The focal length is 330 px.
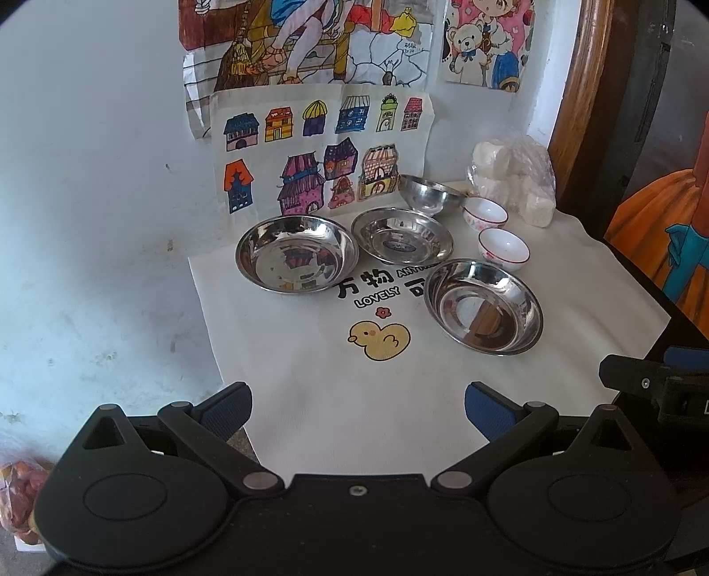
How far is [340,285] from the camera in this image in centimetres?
45.0

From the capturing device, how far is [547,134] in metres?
0.63

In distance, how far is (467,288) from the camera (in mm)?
449

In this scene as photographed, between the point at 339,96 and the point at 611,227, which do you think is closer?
the point at 339,96

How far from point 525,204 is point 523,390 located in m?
0.41

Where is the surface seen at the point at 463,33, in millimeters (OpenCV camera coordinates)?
(185, -471, 411)

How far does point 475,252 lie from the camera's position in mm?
527

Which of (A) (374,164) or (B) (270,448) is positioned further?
(A) (374,164)

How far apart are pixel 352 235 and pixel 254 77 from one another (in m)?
0.27

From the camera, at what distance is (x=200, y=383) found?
672 millimetres

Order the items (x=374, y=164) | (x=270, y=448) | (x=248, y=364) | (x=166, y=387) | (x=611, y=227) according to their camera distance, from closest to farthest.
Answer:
(x=270, y=448) < (x=248, y=364) < (x=374, y=164) < (x=166, y=387) < (x=611, y=227)

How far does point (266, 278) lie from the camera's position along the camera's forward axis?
0.43m

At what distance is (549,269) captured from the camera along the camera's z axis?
0.52 m

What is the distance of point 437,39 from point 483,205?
1.069 ft

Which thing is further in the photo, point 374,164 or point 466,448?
point 374,164

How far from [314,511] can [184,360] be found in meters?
0.66

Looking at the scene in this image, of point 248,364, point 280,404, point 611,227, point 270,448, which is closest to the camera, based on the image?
point 270,448

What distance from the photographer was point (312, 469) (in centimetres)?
28.1

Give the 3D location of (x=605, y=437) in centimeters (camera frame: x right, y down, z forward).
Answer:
(7.4, 4.0, 7.2)

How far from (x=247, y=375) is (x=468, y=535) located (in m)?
0.33

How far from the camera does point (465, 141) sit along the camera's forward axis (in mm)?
598

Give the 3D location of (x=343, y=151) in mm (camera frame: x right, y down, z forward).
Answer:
(-22, -243, 487)

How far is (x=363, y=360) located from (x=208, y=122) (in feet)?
1.17
